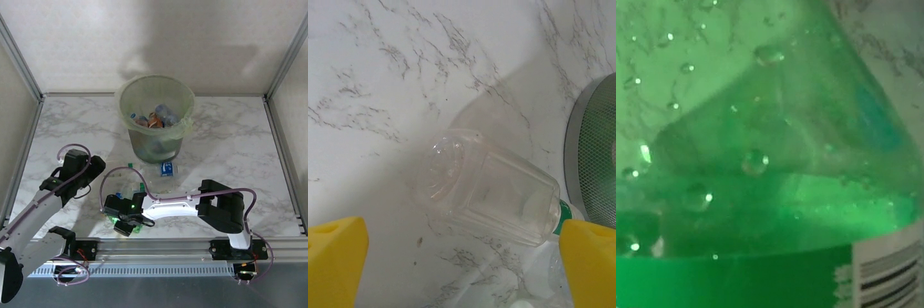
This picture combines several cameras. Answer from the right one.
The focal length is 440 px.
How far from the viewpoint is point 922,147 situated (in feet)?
0.33

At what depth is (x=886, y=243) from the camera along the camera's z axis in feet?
0.18

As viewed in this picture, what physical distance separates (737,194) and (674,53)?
0.02 m

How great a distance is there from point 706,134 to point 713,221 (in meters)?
0.01

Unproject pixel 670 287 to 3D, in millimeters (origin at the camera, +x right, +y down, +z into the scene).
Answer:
(-11, 14, 46)

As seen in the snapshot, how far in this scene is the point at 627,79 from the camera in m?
0.06

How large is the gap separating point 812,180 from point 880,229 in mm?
10

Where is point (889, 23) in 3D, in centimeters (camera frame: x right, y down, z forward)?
(2.5, -2.8, 9.6)

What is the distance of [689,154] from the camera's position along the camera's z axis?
0.167 feet

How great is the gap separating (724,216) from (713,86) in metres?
0.02

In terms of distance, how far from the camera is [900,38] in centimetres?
9.7

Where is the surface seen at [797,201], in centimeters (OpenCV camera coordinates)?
(0.3, 0.6, 5.1)

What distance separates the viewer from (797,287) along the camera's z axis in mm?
49

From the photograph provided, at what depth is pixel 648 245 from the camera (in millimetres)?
46

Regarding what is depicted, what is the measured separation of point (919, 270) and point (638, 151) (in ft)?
0.14

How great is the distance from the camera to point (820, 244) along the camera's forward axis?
0.05 metres

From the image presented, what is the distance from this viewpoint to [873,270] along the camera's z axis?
54 millimetres
